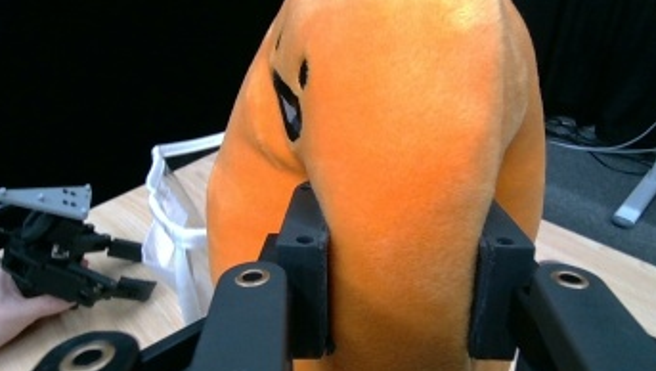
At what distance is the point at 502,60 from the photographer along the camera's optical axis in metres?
0.07

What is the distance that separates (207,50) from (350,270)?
1.18 meters

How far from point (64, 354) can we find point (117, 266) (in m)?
0.51

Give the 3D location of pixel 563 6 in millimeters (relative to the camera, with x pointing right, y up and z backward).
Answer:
(1061, 807, -1825)

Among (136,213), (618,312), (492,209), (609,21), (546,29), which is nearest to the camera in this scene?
(618,312)

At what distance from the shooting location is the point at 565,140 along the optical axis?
1.91 m

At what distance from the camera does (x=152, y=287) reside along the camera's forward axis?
0.47 meters

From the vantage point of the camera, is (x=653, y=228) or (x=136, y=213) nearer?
(x=136, y=213)

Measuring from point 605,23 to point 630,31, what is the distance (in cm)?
11.0

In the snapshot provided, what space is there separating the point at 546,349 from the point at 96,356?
2.71 inches

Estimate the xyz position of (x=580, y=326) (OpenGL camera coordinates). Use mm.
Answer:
(37, -21, -58)

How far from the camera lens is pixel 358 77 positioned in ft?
0.24

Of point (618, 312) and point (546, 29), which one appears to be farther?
point (546, 29)

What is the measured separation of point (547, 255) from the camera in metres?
0.47

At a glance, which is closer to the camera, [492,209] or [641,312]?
[492,209]

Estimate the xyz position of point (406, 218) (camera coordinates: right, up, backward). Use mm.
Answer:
(14, -6, -73)

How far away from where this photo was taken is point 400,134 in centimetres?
7.2

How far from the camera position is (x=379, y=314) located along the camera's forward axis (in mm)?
79

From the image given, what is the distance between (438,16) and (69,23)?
1015 mm

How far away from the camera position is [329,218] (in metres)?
0.08

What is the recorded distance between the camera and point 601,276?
441 millimetres

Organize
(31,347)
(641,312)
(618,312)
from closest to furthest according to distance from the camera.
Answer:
(618,312) → (641,312) → (31,347)
